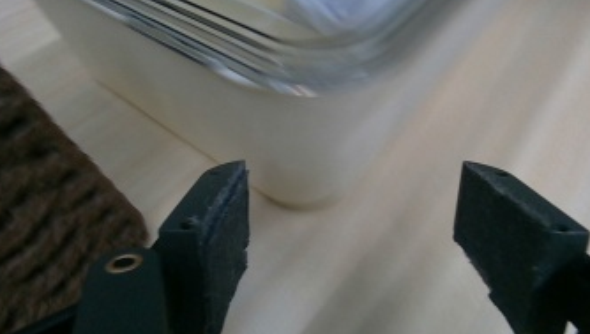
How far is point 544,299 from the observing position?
6.9 cm

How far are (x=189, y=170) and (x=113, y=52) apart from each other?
0.207 feet

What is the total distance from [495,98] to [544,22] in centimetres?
8.0

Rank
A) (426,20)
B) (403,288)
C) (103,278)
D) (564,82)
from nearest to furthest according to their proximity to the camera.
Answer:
(103,278) → (426,20) → (403,288) → (564,82)

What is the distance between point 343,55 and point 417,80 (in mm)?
76

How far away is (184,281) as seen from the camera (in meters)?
0.071

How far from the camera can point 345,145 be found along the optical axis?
0.136 metres

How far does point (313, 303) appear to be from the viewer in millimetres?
142

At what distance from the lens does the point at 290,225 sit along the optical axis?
0.162 meters

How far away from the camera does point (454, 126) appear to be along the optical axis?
0.183 meters

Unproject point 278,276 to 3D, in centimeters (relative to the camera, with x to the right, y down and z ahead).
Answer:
(-0.6, 4.2, 15.0)

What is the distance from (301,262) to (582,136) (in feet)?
0.471

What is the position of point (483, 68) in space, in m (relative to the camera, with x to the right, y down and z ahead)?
(0.105, -0.055, 0.206)

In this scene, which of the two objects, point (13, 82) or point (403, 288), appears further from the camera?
point (403, 288)

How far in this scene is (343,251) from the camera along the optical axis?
0.152m

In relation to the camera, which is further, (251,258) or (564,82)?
(564,82)

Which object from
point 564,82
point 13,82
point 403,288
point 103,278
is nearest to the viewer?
point 103,278

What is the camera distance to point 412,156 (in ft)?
0.576

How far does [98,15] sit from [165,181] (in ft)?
0.243

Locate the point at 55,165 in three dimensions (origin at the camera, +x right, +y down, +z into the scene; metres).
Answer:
(-0.068, -0.001, 0.114)

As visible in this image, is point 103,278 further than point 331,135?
No

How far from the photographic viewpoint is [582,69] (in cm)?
19.7

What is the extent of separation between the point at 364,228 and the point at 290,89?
78mm
